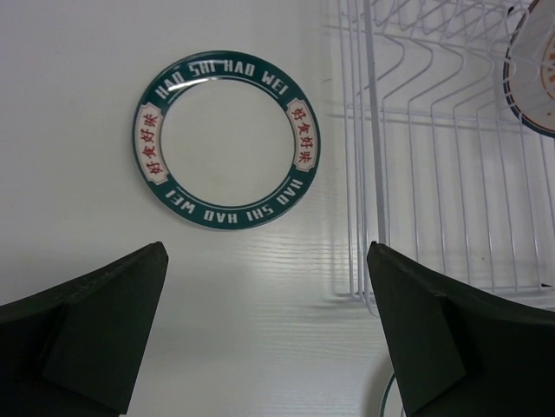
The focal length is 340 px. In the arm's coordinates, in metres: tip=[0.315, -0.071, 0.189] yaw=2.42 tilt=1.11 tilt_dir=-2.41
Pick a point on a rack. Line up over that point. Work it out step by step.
Rack: at (452, 180)
Going straight down, the gripper lands at: (230, 271)
Gap right in the picture ≈ 0.252 m
Gap up in the picture ≈ 0.104 m
Picture right, in the arm's axes = (cos(yaw), sin(yaw)) = (cos(2.42), sin(2.42)) = (-0.751, 0.661)
Picture up, in the arm's axes = (-sin(yaw), cos(yaw)) = (-0.661, -0.751)
Move = gap right × picture right + gap up × picture up = 0.252 × (-0.751, 0.661) + 0.104 × (-0.661, -0.751) = (-0.258, 0.088) m
Goal = tip + move = (0.315, -0.071) + (-0.258, 0.088) = (0.057, 0.017) m
Distance to move = √((-0.258)² + 0.088²) = 0.273 m
Already lined up (within 0.02 m)? 0.273 ≥ 0.02, so no
